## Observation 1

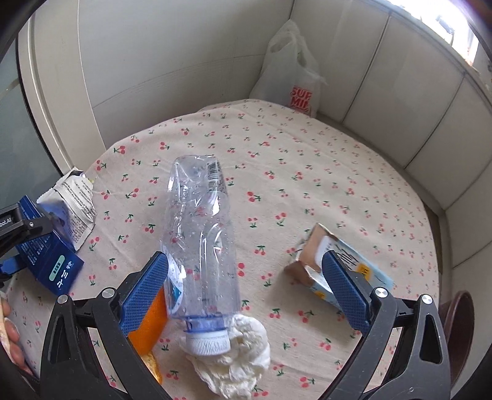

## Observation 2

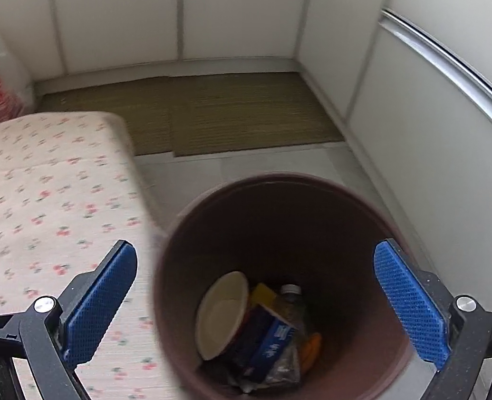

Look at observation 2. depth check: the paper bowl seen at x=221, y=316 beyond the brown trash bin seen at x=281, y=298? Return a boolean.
False
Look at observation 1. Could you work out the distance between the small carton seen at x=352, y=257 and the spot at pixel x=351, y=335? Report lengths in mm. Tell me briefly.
Around 92 mm.
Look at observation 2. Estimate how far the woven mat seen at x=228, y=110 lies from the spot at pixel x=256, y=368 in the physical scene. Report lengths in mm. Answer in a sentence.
It's about 707 mm.
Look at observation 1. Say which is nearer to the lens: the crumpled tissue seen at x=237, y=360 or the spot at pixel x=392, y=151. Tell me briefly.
The crumpled tissue seen at x=237, y=360, I think.
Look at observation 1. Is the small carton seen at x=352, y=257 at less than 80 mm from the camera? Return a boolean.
False
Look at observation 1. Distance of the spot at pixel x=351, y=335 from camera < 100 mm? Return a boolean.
False
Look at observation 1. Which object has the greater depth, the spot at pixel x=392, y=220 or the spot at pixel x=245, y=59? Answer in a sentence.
The spot at pixel x=245, y=59 is the more distant one.
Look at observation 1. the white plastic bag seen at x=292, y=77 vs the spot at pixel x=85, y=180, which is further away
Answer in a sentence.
That would be the white plastic bag seen at x=292, y=77.
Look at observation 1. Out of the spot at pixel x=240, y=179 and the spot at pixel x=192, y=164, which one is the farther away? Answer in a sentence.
The spot at pixel x=240, y=179 is farther.
